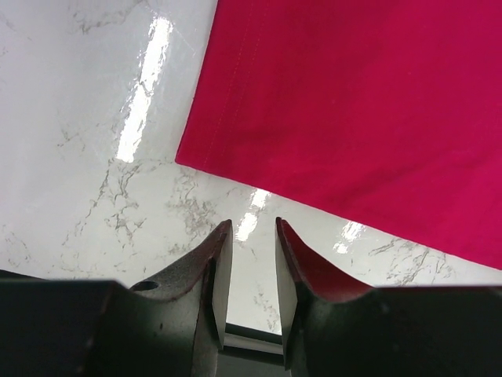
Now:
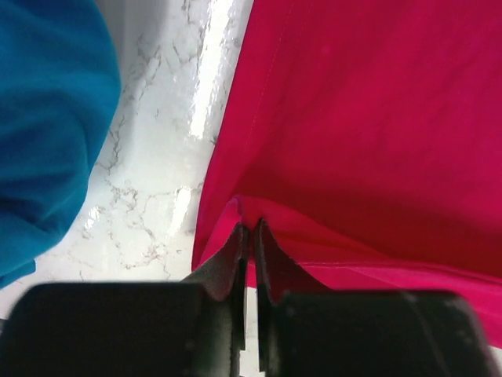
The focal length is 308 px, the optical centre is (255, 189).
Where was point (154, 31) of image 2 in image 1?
out of view
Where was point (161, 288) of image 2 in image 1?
on the gripper
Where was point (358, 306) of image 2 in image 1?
on the gripper
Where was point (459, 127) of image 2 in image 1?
out of view
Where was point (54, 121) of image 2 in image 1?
out of view
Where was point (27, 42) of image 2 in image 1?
out of view
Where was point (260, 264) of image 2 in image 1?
on the gripper
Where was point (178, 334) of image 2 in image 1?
on the gripper
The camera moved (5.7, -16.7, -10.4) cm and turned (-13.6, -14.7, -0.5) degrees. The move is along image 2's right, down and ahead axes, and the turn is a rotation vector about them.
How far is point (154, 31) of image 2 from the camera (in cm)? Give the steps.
Match in image 1: out of view, so can't triangulate
Depth ~ 13.0 cm
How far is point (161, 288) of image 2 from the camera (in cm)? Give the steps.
Match in image 1: it moves with the camera, so can't triangulate
Depth ~ 3.4 cm
